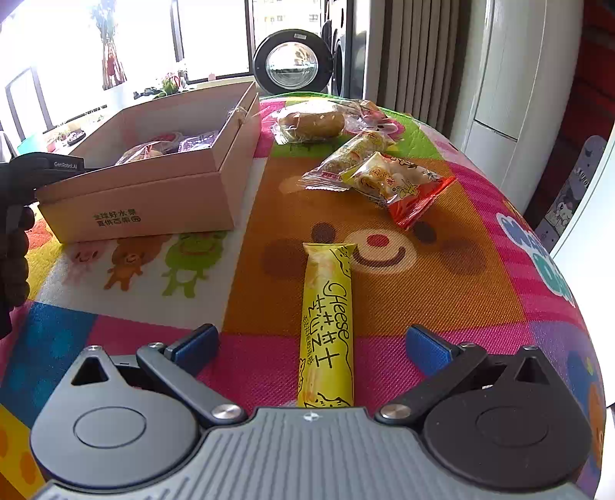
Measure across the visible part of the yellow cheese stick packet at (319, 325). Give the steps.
Real size ≈ 2.6 cm
Opposite edges: (301, 325), (352, 325)
Apparent size = 352 - 301 = 51 px
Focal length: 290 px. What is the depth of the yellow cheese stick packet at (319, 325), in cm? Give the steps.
Depth = focal length * real size / apparent size = 290 * 2.6 / 51 = 14.8 cm
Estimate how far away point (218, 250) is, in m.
0.202
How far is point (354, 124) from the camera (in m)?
0.321
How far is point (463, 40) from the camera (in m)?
0.587
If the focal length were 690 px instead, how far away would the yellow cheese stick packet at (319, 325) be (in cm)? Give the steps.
Depth = focal length * real size / apparent size = 690 * 2.6 / 51 = 35.2 cm
